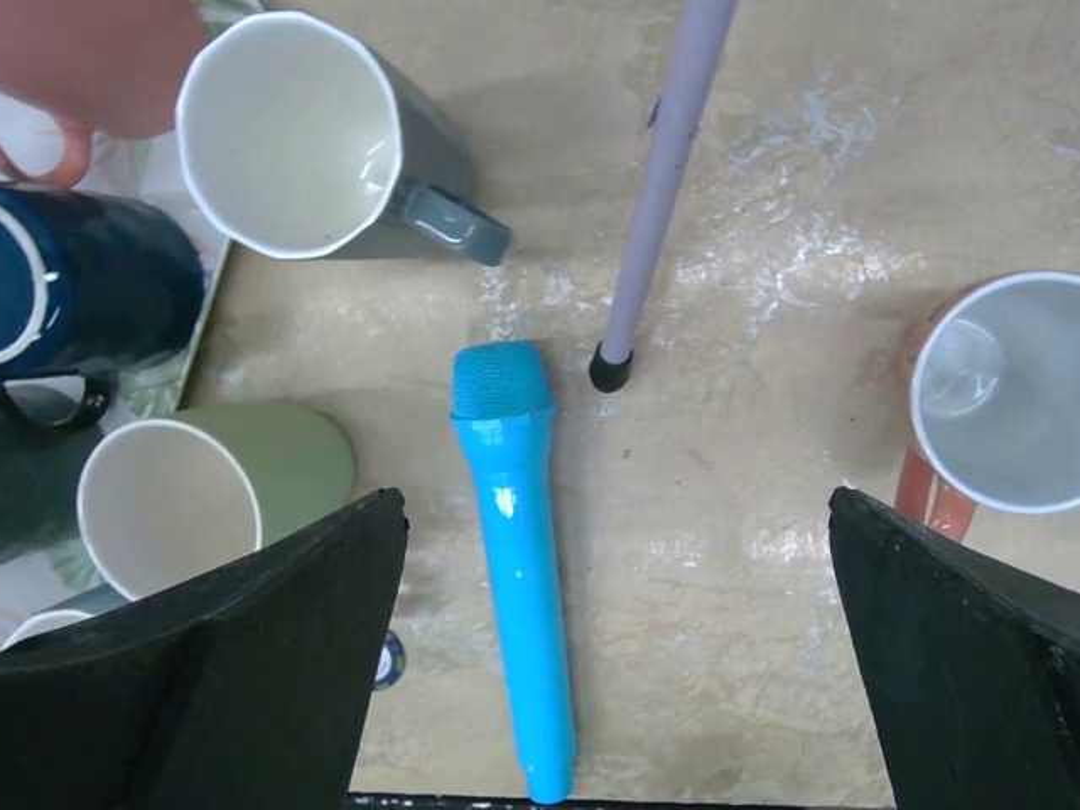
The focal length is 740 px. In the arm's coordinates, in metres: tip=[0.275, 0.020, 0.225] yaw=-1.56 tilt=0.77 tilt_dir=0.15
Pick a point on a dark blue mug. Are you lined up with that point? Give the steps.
Dark blue mug: at (48, 287)
Going straight down, the gripper lands at: (675, 445)
Gap right in the image ≈ -0.247 m
Gap up in the image ≈ 0.070 m
Image right, in the arm's axes = (cos(yaw), sin(yaw)) = (cos(-1.56), sin(-1.56)) = (0.011, -1.000)
Image up, in the arm's axes = (-sin(yaw), cos(yaw)) = (1.000, 0.011)
Move = gap right × image right + gap up × image up = -0.247 × (0.011, -1.000) + 0.070 × (1.000, 0.011) = (0.067, 0.248) m
Target = tip + move = (0.275, 0.020) + (0.067, 0.248) = (0.342, 0.268) m
Distance to move = √(0.067² + 0.248²) = 0.257 m
Lined up (within 0.02 m)? 0.257 ≥ 0.02, so no
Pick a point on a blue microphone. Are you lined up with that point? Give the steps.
Blue microphone: at (500, 378)
Going straight down, the gripper lands at: (675, 445)
Gap right in the image ≈ -0.075 m
Gap up in the image ≈ 0.033 m
Image right, in the arm's axes = (cos(yaw), sin(yaw)) = (cos(-1.56), sin(-1.56)) = (0.011, -1.000)
Image up, in the arm's axes = (-sin(yaw), cos(yaw)) = (1.000, 0.011)
Move = gap right × image right + gap up × image up = -0.075 × (0.011, -1.000) + 0.033 × (1.000, 0.011) = (0.032, 0.075) m
Target = tip + move = (0.275, 0.020) + (0.032, 0.075) = (0.307, 0.095) m
Distance to move = √(0.032² + 0.075²) = 0.082 m
Lined up (within 0.02 m)? 0.082 ≥ 0.02, so no
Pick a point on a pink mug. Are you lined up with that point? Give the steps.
Pink mug: at (83, 58)
Going straight down, the gripper lands at: (675, 445)
Gap right in the image ≈ -0.241 m
Gap up in the image ≈ 0.166 m
Image right, in the arm's axes = (cos(yaw), sin(yaw)) = (cos(-1.56), sin(-1.56)) = (0.011, -1.000)
Image up, in the arm's axes = (-sin(yaw), cos(yaw)) = (1.000, 0.011)
Move = gap right × image right + gap up × image up = -0.241 × (0.011, -1.000) + 0.166 × (1.000, 0.011) = (0.163, 0.243) m
Target = tip + move = (0.275, 0.020) + (0.163, 0.243) = (0.438, 0.263) m
Distance to move = √(0.163² + 0.243²) = 0.293 m
Lined up (within 0.02 m)? 0.293 ≥ 0.02, so no
